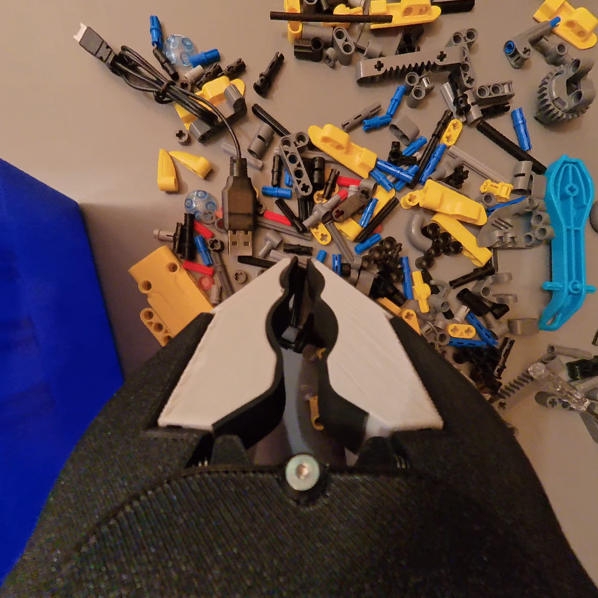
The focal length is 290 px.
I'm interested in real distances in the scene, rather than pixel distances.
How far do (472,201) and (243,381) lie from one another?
0.15 m

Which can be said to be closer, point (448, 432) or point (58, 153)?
point (448, 432)

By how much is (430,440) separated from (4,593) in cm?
7.4

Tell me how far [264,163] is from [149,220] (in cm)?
6.9

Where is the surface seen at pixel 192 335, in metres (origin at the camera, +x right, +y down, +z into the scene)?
(-0.032, 0.011, 0.089)

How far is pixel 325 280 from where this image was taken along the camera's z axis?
115 millimetres

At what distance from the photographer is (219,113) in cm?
13.8

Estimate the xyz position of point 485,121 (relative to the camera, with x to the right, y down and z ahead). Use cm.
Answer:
(10.8, -10.3, 16.0)

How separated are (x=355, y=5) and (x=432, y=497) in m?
0.22

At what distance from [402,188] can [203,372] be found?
0.470 feet

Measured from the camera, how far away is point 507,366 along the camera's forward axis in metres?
0.17

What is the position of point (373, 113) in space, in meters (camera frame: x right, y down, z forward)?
(0.041, -0.103, 0.155)

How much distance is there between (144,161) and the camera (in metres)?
0.15

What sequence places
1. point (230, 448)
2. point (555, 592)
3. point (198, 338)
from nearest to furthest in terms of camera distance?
1. point (555, 592)
2. point (230, 448)
3. point (198, 338)

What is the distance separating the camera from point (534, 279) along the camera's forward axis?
0.538ft

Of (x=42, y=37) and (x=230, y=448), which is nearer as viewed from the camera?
(x=230, y=448)

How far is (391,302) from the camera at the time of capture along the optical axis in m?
0.15

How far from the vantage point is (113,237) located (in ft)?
0.51

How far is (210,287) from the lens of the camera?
0.16m

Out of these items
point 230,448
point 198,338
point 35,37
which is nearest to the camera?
point 230,448

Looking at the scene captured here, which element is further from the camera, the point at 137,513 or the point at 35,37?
the point at 35,37

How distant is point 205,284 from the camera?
157mm

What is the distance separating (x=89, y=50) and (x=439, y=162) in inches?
7.44
